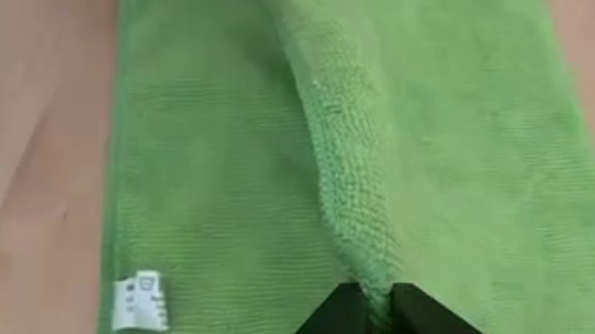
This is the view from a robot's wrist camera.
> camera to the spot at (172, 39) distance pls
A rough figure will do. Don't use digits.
eleven inches
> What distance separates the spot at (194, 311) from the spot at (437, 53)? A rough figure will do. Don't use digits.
six inches
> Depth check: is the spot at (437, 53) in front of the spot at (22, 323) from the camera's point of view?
no
